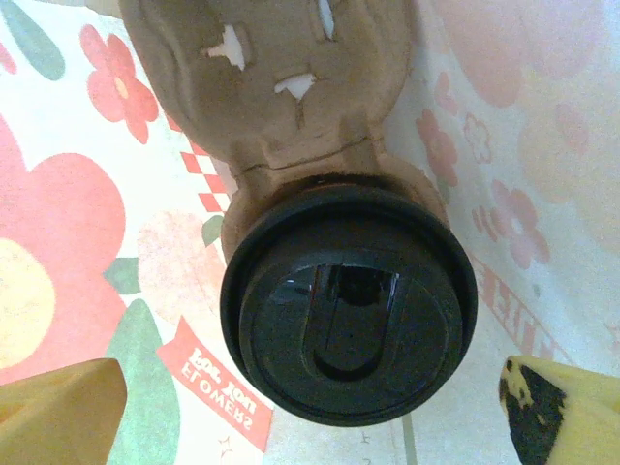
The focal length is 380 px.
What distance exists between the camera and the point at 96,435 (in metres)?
0.083

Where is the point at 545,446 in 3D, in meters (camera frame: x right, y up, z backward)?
(0.049, -0.043, -0.077)

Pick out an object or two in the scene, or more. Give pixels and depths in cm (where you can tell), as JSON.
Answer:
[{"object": "takeout coffee", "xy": [350, 304], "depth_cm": 11.7}, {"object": "brown cup holder", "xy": [281, 87]}]

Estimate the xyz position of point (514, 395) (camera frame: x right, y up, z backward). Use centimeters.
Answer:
(4.9, -3.8, -8.8)

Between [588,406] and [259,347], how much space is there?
0.290 feet

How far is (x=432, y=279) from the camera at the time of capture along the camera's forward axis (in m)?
0.114

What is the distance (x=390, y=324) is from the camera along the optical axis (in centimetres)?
11.9

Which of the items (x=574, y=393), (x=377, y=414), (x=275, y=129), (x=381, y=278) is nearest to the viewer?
(x=574, y=393)

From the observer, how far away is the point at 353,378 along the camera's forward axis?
0.128 metres

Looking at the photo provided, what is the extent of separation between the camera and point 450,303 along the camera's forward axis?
0.383 ft

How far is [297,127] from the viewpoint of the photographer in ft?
0.624

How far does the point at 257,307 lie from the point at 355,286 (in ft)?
0.102

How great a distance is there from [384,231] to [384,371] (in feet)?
0.156

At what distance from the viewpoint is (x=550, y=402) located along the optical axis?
0.247 ft

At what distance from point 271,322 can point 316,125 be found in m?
0.109

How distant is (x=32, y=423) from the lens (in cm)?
6.5

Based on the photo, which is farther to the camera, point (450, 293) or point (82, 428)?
point (450, 293)
